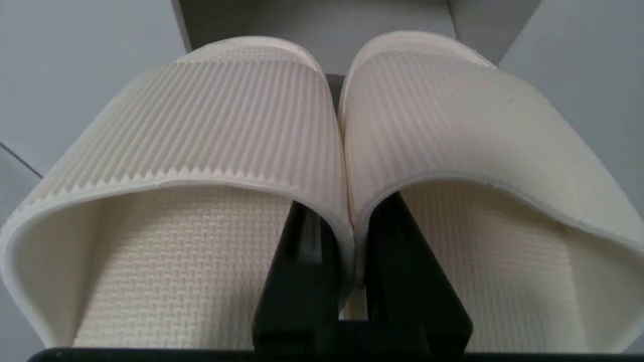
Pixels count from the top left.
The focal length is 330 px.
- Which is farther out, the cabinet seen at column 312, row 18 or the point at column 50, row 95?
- The cabinet seen at column 312, row 18, by depth.
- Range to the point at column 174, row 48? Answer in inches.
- It's about 9.9 in away.
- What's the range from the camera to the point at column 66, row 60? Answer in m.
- About 0.265 m.
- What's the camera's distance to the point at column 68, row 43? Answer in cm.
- The depth is 25.2 cm.
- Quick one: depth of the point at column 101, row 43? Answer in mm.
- Around 250 mm.
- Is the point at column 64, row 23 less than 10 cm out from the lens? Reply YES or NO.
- NO.
